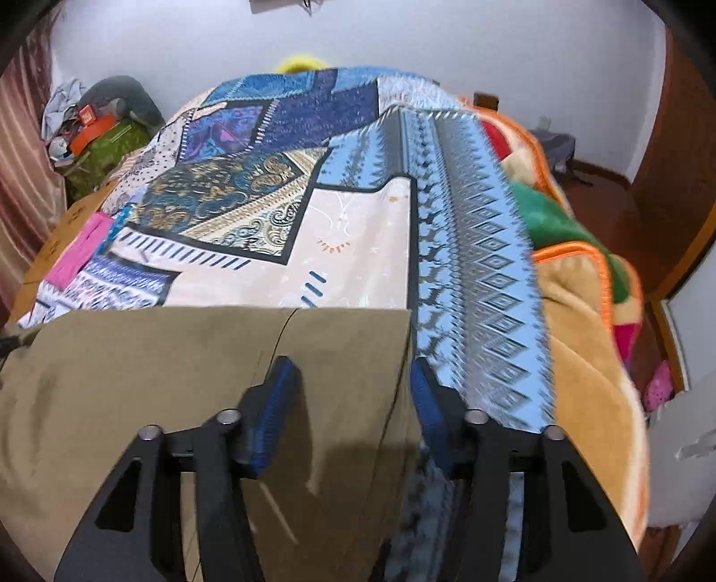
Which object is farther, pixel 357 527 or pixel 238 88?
pixel 238 88

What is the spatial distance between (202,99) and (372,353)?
678 mm

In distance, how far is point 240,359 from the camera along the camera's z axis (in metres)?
0.128

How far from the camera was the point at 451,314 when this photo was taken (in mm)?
153

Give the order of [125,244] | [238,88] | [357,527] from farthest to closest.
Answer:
[238,88], [125,244], [357,527]

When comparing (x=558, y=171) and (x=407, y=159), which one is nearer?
(x=407, y=159)

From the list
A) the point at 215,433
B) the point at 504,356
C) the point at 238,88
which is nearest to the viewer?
the point at 215,433

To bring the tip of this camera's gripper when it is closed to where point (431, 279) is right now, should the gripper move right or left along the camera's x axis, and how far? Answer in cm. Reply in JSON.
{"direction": "right", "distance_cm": 5.0}

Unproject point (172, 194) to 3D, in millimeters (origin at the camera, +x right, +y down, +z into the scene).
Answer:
(-167, -97, 209)

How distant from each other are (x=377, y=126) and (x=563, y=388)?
30.6 centimetres

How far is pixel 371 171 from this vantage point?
22.9 cm

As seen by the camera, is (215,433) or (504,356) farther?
(504,356)

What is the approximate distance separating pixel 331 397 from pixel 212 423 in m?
0.058

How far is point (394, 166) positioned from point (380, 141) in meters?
0.058

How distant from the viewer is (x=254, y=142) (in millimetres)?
380

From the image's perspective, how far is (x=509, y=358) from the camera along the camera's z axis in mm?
129

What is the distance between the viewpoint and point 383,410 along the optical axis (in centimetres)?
11.5

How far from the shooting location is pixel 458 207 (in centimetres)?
18.8

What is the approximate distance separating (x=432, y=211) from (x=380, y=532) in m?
0.203

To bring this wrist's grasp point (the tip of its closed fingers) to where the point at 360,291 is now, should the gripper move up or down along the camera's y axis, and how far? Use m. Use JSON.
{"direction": "up", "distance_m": 0.040}

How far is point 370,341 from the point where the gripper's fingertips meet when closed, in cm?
1.8

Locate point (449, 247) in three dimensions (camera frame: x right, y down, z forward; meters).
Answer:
(0.067, -0.033, 0.175)

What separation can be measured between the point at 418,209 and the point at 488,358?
0.383 feet

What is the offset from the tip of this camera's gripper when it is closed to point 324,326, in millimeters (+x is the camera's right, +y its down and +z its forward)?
(-14, -22, 8)

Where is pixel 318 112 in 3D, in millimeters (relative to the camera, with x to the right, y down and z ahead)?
(-49, -291, 363)

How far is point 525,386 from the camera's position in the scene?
0.391ft

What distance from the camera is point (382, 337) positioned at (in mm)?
134
